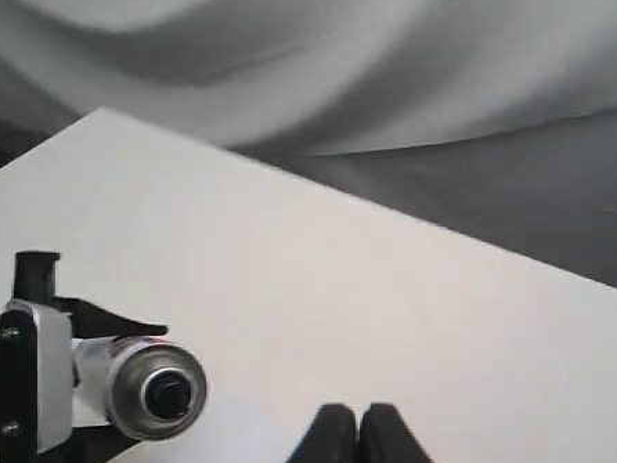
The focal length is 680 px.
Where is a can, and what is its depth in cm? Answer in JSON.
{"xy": [144, 382], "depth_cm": 39.6}
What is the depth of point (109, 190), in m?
0.92
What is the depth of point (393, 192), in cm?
114.4
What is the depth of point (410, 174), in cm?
108.8
